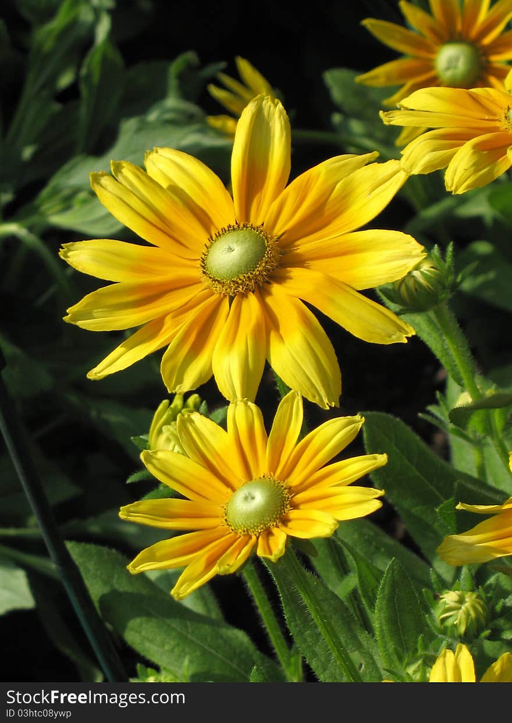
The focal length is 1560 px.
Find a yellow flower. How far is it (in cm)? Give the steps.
Position in the image: (243, 263)
Opposite edges: (69, 309), (413, 240)
Apparent size = sqrt((413 - 69)^2 + (309 - 240)^2) = 351 px
Physical size ≈ 9.3 cm
Distance from the camera = focal length * physical size / apparent size = 1560 * 9.3 / 351 = 41.3 cm
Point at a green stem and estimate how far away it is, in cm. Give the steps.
Position in the image: (320, 616)
Opposite edges: (285, 552), (356, 681)
Apparent size = sqrt((356 - 285)^2 + (681 - 552)^2) = 147 px
Physical size ≈ 3.7 cm
Distance from the camera = focal length * physical size / apparent size = 1560 * 3.7 / 147 = 39.3 cm
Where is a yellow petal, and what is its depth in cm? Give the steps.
Position in the image: (359, 257)
Opposite edges: (285, 259), (425, 255)
Apparent size = sqrt((425 - 285)^2 + (259 - 255)^2) = 140 px
Physical size ≈ 3.6 cm
Distance from the camera = focal length * physical size / apparent size = 1560 * 3.6 / 140 = 40.1 cm
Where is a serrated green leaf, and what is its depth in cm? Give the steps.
Position in the image: (164, 622)
Opposite edges: (67, 545), (248, 680)
Apparent size = sqrt((248 - 67)^2 + (680 - 545)^2) = 226 px
Physical size ≈ 7.2 cm
Distance from the camera = focal length * physical size / apparent size = 1560 * 7.2 / 226 = 49.7 cm
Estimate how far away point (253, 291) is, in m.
0.418
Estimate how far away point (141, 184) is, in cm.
42.2
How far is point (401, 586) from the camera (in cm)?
42.0
